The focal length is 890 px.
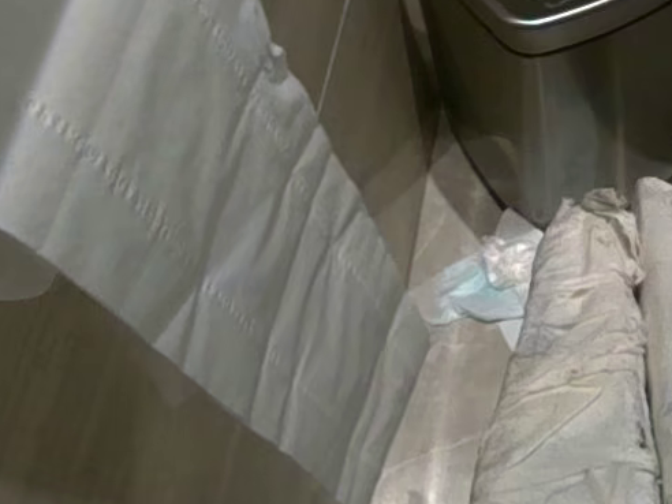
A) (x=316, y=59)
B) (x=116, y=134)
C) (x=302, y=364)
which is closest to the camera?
(x=116, y=134)

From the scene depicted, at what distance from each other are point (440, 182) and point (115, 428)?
528 millimetres

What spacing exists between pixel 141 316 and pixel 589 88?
1.505 ft

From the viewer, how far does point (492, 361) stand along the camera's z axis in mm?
753

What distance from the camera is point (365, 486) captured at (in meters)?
0.423

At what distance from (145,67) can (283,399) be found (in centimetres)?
13.4

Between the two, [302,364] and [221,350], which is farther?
[302,364]

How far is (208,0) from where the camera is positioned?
0.768ft

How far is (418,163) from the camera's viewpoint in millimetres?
816

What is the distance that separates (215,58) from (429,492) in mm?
540

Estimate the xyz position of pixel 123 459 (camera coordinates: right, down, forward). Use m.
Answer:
(-0.084, 0.086, 0.388)

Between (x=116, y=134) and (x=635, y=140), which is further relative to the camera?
(x=635, y=140)

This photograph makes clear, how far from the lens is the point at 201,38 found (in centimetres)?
23.1

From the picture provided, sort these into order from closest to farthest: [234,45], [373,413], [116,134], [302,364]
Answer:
[116,134] → [234,45] → [302,364] → [373,413]

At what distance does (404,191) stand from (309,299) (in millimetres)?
475

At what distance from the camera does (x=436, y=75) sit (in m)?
0.770

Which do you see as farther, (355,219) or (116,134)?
(355,219)

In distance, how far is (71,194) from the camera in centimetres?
19.0

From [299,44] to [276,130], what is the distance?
27.1cm

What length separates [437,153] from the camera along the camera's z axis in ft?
2.854

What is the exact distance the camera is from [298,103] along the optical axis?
0.288m

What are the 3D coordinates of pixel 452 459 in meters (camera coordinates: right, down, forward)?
(0.096, 0.171, 0.719)

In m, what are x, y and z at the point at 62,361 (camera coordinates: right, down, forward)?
(-0.096, 0.040, 0.347)
